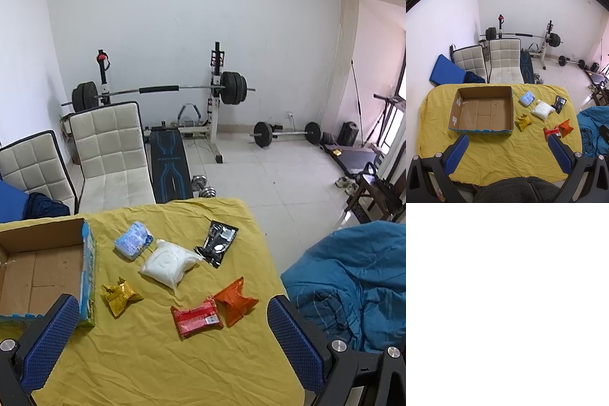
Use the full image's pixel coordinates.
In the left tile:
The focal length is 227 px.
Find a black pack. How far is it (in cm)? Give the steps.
Location: (218, 241)
Edge pixels: (207, 237), (228, 249)
Size in pixels = sqrt((228 - 207)^2 + (249 - 237)^2) = 24 px
Actual size ≈ 6.7 cm
Distance = focal length * actual size / size in pixels = 227 * 6.7 / 24 = 63.4 cm
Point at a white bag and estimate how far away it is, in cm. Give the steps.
Location: (169, 265)
Edge pixels: (162, 283), (181, 246)
Size in pixels = sqrt((181 - 162)^2 + (283 - 246)^2) = 42 px
Actual size ≈ 10.4 cm
Distance = focal length * actual size / size in pixels = 227 * 10.4 / 42 = 56.2 cm
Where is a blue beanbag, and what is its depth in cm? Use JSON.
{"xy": [363, 276], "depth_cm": 64.5}
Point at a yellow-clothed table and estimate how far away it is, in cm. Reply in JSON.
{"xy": [159, 350], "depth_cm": 46.9}
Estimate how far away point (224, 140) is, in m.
2.248
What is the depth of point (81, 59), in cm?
151.8
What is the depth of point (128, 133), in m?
1.160
